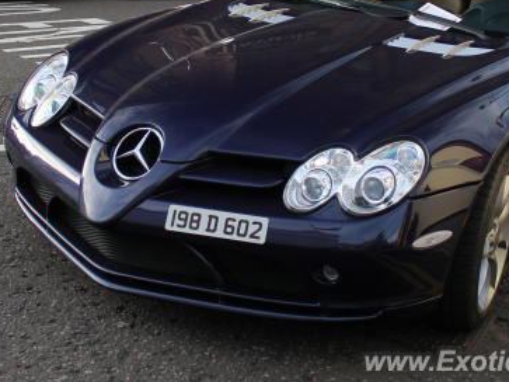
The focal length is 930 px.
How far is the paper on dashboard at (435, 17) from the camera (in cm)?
417.6
